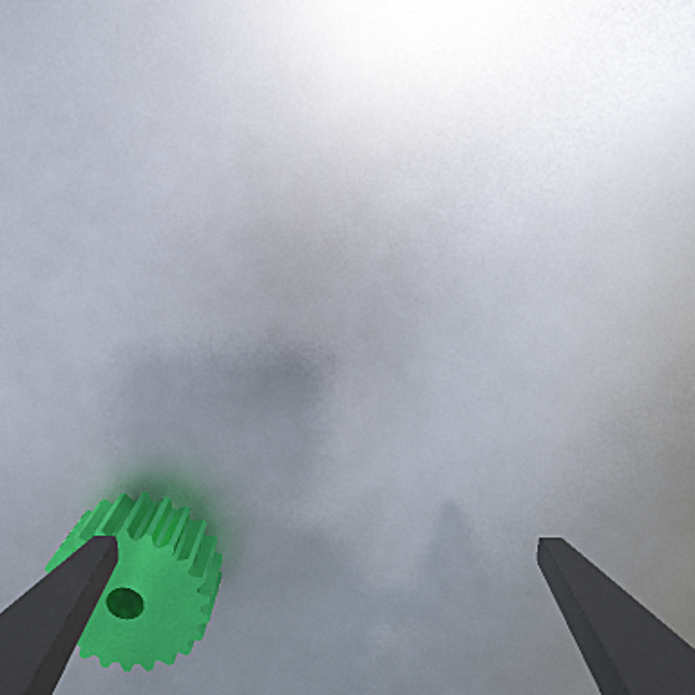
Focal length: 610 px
Aiming the tool tip at the gear without moving forward requires 5 centimeters left and 4 centimeters down.
The approach-axis offset between the TCP and the gear is 4 centimeters.
Before approaching the point at (29,210), the arm must first move 8 centimeters left and 6 centimeters up.
To face the point at (312,386) head-on, the hand should translate 0 centimeters left and 1 centimeter up.
